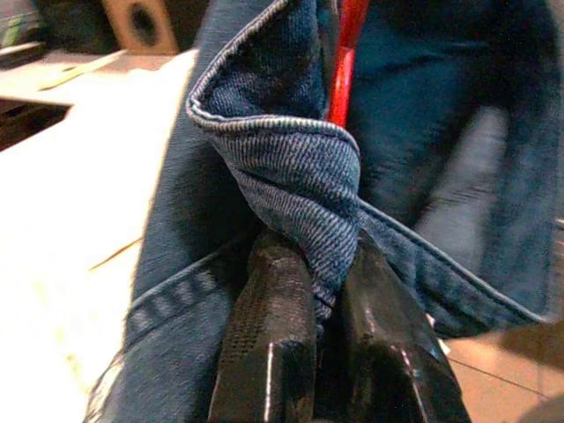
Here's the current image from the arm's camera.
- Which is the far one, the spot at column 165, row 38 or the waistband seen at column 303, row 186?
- the spot at column 165, row 38
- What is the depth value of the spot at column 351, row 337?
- 6.1 cm
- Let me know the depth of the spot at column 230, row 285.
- 10.3 cm
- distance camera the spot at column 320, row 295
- 6.9 cm
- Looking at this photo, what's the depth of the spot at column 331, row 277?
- 6.9 cm
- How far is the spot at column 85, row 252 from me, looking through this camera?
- 36.2 cm
